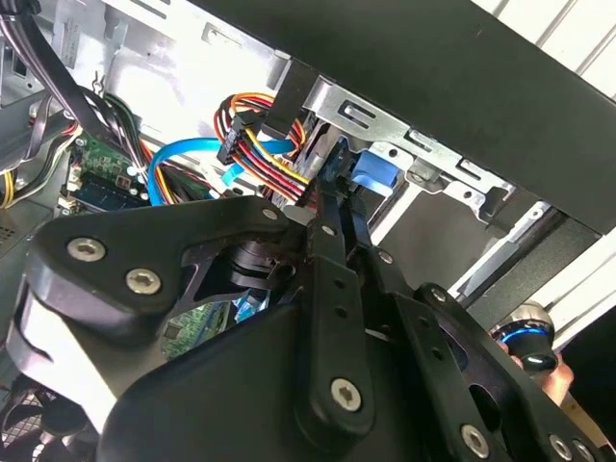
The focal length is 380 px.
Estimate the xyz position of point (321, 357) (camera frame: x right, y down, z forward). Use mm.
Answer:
(3, 23, 67)

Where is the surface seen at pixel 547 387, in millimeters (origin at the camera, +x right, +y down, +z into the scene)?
(258, 169, 404)

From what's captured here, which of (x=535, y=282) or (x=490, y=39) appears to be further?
(x=535, y=282)

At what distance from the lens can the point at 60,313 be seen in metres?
0.065

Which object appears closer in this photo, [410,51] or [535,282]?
[410,51]

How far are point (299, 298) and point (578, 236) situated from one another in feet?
0.394

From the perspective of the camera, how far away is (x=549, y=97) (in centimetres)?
11.7

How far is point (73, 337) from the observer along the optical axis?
0.208 ft

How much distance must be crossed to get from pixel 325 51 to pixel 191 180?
7.50 inches

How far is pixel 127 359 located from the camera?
65mm

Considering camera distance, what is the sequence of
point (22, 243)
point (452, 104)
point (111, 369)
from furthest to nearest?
point (22, 243) > point (452, 104) > point (111, 369)

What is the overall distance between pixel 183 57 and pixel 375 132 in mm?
211

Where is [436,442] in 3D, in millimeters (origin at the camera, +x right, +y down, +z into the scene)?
(23, 37, 65)

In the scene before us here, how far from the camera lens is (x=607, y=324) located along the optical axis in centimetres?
64.4

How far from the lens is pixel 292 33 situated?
0.109m

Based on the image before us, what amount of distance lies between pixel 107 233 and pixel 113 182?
0.913 feet

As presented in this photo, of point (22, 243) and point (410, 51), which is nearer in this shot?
point (410, 51)

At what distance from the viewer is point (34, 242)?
0.213 feet

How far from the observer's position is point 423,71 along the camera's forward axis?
0.114 meters

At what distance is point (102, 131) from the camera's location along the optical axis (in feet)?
0.720

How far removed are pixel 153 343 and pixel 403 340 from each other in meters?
0.054

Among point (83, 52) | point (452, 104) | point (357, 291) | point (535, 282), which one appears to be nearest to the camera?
point (357, 291)

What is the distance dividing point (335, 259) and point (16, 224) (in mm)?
332
